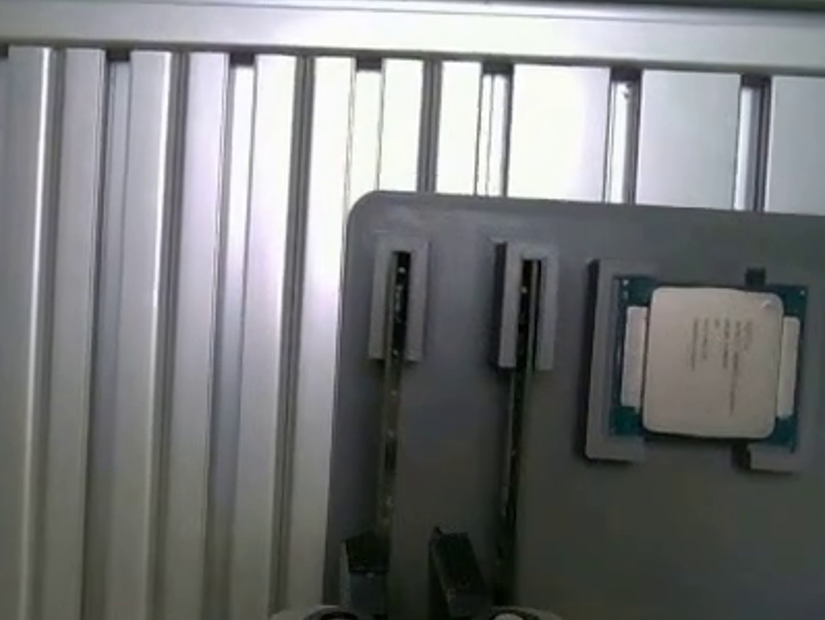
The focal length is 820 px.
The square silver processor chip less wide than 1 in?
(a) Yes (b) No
b
